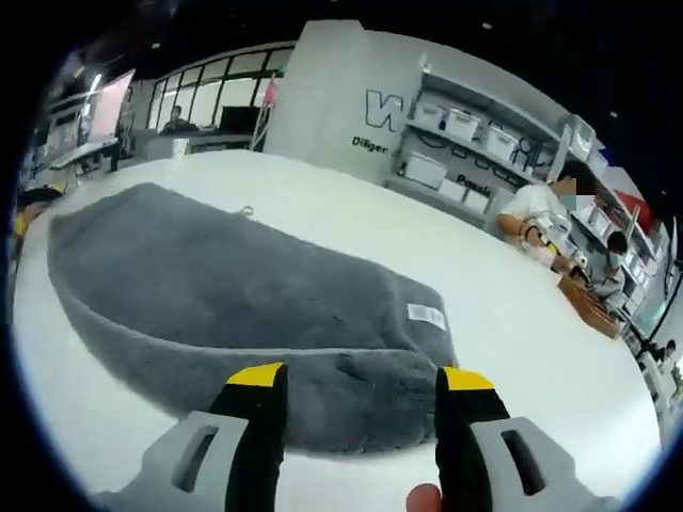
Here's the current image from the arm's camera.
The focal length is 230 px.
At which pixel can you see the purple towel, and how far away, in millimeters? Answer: Not in the image.
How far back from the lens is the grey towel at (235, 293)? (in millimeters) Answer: 203 millimetres.
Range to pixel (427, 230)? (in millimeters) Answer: 595 millimetres.
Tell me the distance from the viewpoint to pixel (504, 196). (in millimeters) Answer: 1140 millimetres.
